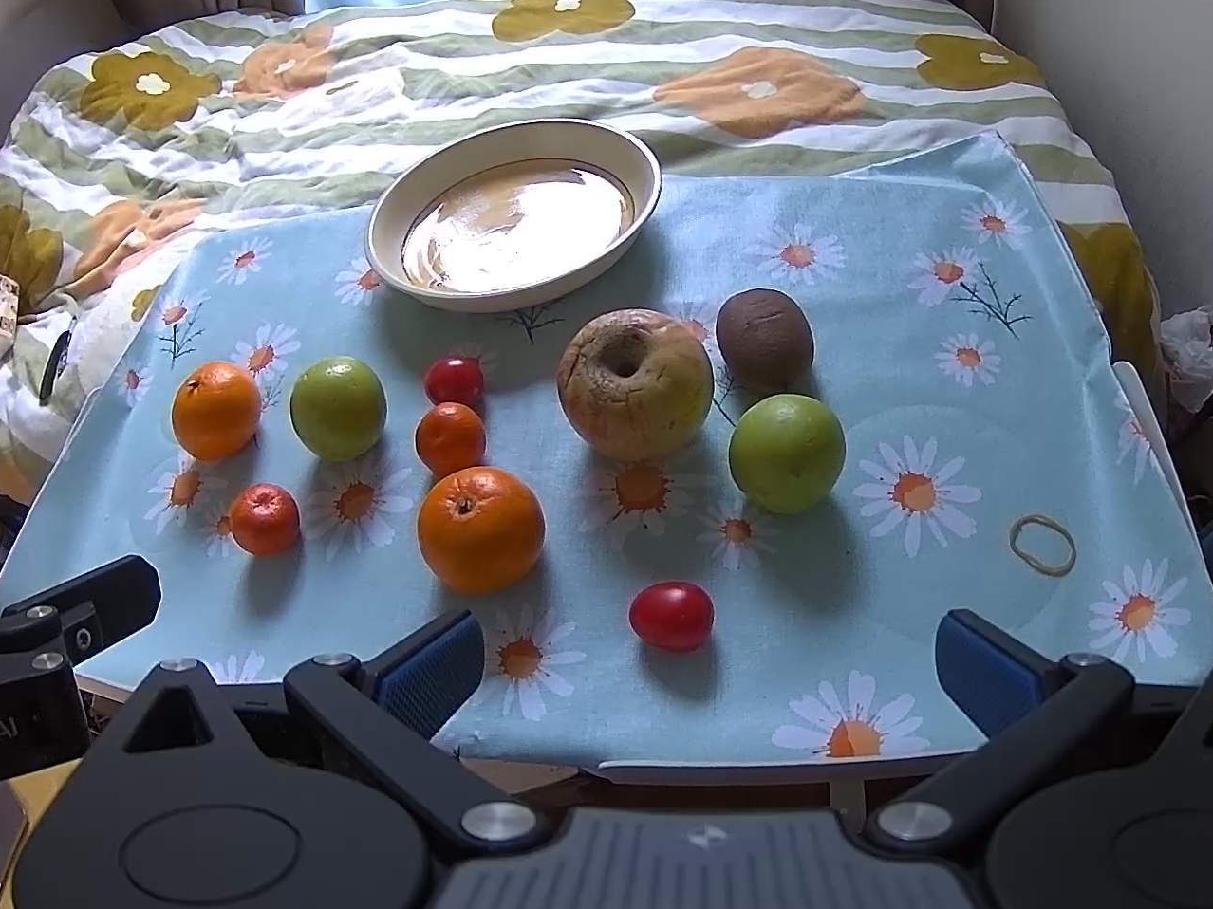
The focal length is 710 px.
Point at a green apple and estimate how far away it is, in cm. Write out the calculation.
Location: (788, 441)
Opposite edges: (746, 494), (829, 410)
Apparent size = √((829 − 746)² + (494 − 410)²) = 118 px
Physical size ≈ 5.2 cm
Depth = focal length × physical size / apparent size = 710 × 5.2 / 118 = 31.3 cm
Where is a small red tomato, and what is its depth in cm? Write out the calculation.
Location: (672, 617)
Opposite edges: (629, 609), (712, 623)
Apparent size = √((712 − 629)² + (623 − 609)²) = 84 px
Physical size ≈ 3.5 cm
Depth = focal length × physical size / apparent size = 710 × 3.5 / 84 = 29.6 cm
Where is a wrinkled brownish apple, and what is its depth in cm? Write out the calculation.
Location: (635, 372)
Opposite edges: (557, 385), (713, 385)
Apparent size = 713 − 557 = 156 px
Physical size ≈ 7.1 cm
Depth = focal length × physical size / apparent size = 710 × 7.1 / 156 = 32.3 cm
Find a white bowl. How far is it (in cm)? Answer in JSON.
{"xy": [571, 141], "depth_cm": 48.5}
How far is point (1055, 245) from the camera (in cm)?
42.1
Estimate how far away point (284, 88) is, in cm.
103.3
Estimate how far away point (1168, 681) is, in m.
0.246
